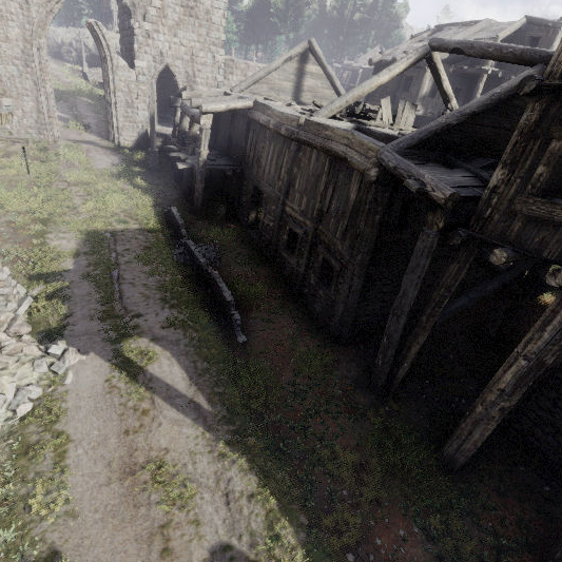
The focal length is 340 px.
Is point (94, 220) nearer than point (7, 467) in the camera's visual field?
No

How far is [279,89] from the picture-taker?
20.4m

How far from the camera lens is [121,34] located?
82.7 feet

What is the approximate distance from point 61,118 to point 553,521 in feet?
112

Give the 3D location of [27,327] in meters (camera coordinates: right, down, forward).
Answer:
(-6.82, 1.26, 9.05)

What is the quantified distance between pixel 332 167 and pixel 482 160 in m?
4.33

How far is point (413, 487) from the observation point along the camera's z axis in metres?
7.40

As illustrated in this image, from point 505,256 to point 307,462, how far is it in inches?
231

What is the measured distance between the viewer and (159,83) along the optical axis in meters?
28.3

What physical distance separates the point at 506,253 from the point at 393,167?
3.38 metres

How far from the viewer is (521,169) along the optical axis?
6483 mm

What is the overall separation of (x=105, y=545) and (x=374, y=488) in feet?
16.9

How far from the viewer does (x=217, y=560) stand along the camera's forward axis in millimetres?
5574

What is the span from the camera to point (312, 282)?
11.9 m

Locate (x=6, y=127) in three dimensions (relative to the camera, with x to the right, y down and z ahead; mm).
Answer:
(-16421, -9191, 20466)

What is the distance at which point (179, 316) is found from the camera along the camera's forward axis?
416 inches

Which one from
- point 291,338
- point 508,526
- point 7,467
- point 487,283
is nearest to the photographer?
point 7,467

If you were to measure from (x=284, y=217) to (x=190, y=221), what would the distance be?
5.51 metres

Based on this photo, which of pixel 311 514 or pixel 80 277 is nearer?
pixel 311 514

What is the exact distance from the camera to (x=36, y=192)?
15997mm

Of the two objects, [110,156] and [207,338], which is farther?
[110,156]

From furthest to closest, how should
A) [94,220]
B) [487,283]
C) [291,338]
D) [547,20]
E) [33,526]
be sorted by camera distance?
1. [547,20]
2. [94,220]
3. [291,338]
4. [487,283]
5. [33,526]

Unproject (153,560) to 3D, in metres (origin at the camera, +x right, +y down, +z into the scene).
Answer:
(-2.11, 4.62, 5.43)
